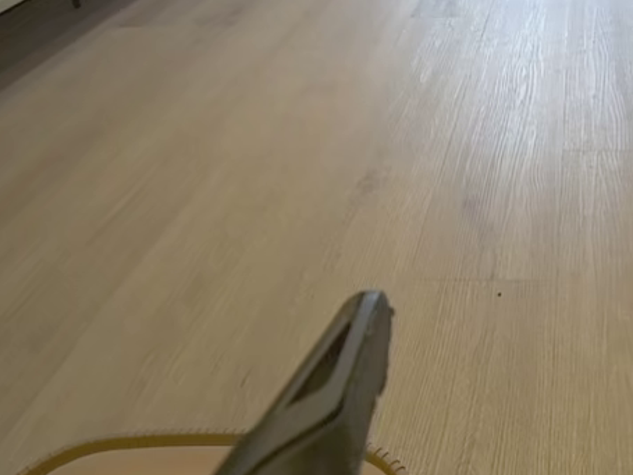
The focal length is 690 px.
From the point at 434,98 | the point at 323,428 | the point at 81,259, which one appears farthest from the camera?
the point at 434,98

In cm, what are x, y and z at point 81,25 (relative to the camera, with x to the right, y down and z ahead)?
(-57.2, -53.7, 193.9)

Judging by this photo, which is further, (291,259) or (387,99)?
(387,99)

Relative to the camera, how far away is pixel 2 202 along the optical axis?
49.28 inches

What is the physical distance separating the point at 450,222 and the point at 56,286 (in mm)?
517

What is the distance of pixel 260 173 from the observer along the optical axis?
1.152m

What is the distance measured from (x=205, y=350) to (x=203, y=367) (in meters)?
0.024

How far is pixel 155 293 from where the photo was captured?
96.6 cm

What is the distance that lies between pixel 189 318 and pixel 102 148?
1.796 ft

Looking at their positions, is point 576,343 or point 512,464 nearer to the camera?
point 512,464

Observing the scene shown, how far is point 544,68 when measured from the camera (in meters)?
1.247

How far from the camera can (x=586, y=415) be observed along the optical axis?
2.084ft

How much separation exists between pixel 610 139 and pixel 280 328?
57.1 cm

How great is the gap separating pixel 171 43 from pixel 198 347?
1040 mm

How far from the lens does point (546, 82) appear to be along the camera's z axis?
1.208m

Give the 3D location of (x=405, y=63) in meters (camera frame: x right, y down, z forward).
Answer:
(0.174, -0.349, 1.386)

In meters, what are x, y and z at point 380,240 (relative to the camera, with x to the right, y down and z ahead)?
(0.085, 0.005, 0.939)

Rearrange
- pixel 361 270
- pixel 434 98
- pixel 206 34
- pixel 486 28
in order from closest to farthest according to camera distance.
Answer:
pixel 361 270, pixel 434 98, pixel 486 28, pixel 206 34

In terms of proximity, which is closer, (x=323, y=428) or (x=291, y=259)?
(x=323, y=428)

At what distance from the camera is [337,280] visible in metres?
0.891

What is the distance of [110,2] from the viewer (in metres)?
2.071

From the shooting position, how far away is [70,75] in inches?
65.55

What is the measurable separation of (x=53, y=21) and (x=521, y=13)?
121.0 cm
